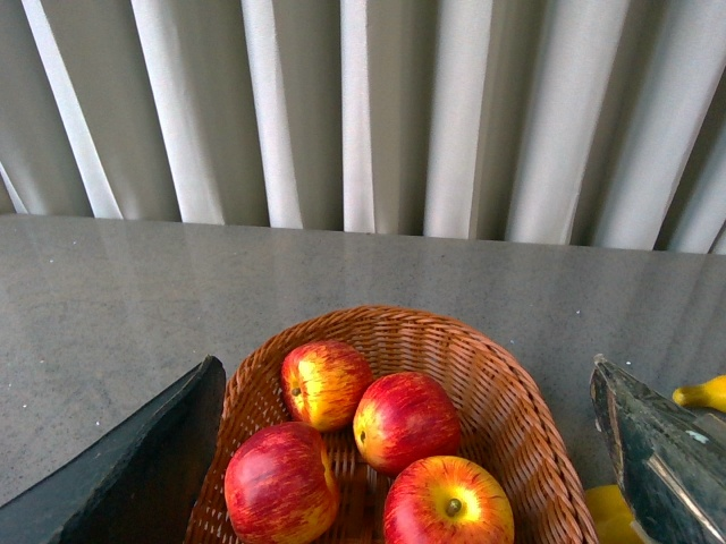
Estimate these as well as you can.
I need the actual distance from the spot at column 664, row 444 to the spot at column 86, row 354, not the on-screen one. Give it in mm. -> 532
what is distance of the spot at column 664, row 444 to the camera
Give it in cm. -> 7.6
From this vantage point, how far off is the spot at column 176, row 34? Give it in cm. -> 57.6
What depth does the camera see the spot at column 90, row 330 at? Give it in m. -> 0.515
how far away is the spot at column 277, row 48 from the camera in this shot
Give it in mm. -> 564
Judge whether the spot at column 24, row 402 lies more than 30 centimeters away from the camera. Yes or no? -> Yes
